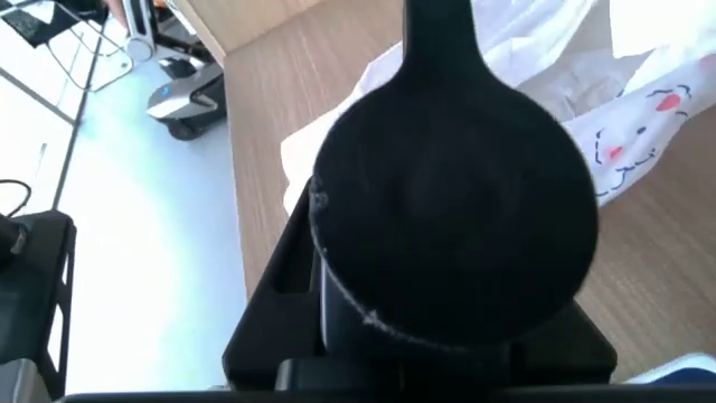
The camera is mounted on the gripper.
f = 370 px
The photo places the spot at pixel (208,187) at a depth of 165.4 cm.
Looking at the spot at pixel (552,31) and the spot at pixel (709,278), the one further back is the spot at pixel (552,31).
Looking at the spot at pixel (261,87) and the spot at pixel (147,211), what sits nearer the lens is the spot at pixel (261,87).
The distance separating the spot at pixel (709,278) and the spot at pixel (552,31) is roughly 22.4 cm.
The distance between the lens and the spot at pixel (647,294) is 22.6 cm.
